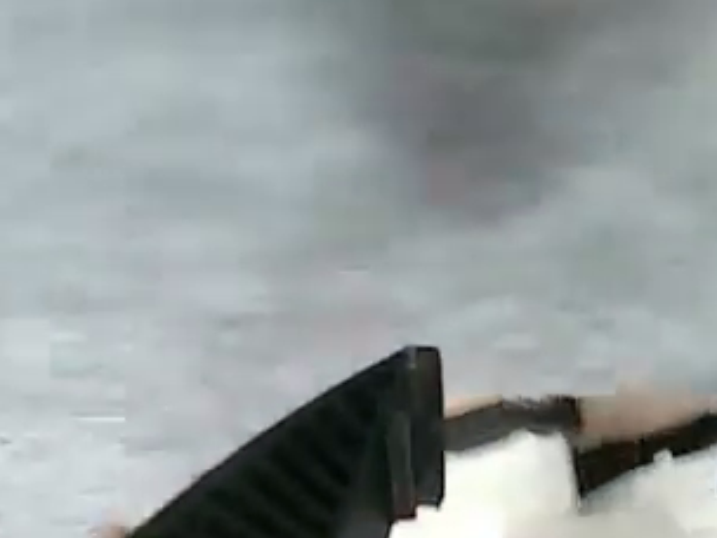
distance camera to pixel (428, 293)	5.9 inches
farther from camera (pixel (604, 211) vs pixel (673, 499))	pixel (673, 499)
pixel (590, 310)-to-pixel (456, 395) depth gap	1.1 inches
pixel (310, 281) ↔ pixel (451, 525) distance	3.7 inches
